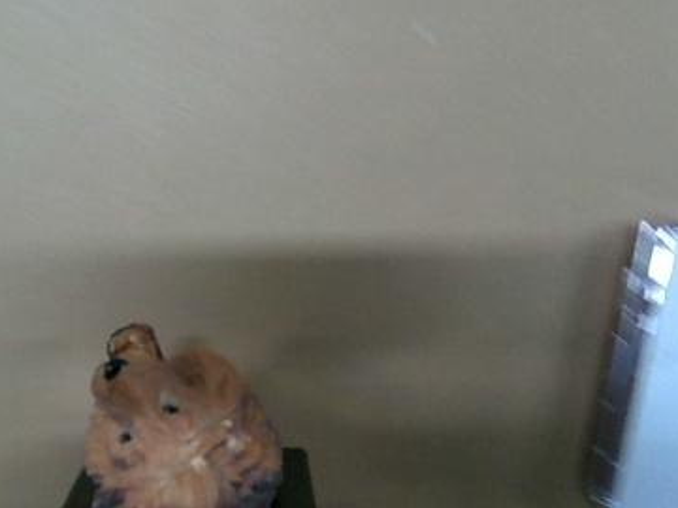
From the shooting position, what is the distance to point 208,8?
0.649 ft

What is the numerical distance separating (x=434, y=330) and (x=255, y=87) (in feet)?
0.287

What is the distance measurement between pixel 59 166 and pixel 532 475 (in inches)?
6.57

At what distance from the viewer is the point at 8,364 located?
8.01 inches

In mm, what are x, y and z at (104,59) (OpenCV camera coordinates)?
(-65, -55, 195)

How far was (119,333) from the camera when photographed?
13.8 cm

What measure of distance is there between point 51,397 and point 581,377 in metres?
0.156

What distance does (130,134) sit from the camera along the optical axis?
20.0cm

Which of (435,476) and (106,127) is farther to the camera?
(435,476)

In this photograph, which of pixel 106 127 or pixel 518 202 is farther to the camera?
pixel 518 202

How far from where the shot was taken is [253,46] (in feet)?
0.660

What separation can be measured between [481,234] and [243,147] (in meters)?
0.073

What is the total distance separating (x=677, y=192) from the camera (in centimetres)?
22.5

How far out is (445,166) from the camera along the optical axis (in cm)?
21.4

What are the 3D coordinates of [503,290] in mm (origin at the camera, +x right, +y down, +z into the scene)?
(47, 10, 222)

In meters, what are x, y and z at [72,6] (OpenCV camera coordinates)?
(-0.074, -0.069, 0.192)

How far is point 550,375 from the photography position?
0.228 meters

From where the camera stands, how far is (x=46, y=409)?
0.207 m

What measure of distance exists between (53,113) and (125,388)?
10.3cm

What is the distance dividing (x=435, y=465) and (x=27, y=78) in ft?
0.539
